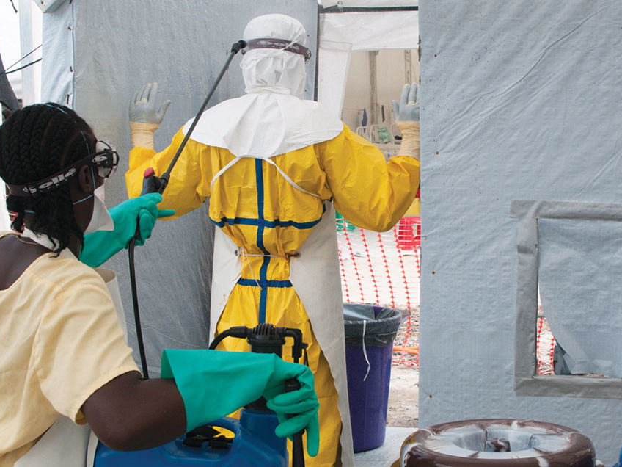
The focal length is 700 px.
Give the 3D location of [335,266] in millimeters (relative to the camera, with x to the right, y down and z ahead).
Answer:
(95, 129, 2711)

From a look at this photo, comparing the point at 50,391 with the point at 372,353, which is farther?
the point at 372,353

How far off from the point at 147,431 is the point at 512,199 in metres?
1.52

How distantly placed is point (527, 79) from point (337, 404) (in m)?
1.35

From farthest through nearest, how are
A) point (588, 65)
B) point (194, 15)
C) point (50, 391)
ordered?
point (194, 15) → point (588, 65) → point (50, 391)

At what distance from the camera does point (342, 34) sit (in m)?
4.43

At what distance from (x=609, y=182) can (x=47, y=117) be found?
1695 millimetres

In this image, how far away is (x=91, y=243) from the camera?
185 centimetres

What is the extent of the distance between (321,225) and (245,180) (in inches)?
14.4

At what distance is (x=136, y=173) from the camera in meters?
2.56

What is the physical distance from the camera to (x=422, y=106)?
2.29 meters

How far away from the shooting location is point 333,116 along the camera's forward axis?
103 inches

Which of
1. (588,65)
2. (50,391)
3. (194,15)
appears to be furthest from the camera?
(194,15)

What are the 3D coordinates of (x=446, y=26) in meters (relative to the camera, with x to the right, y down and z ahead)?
(0.44, -0.67, 2.26)

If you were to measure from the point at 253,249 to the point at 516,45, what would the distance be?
3.77 feet

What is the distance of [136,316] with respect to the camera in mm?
1607

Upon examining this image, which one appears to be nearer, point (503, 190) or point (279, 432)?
point (279, 432)

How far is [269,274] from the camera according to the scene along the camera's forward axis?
2.60m

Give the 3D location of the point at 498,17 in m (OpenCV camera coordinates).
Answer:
(0.60, -0.69, 2.23)

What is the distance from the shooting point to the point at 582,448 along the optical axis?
1.32 meters

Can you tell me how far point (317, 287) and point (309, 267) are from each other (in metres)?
0.08

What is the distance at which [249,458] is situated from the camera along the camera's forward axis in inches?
51.7

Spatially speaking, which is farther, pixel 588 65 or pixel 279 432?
pixel 588 65
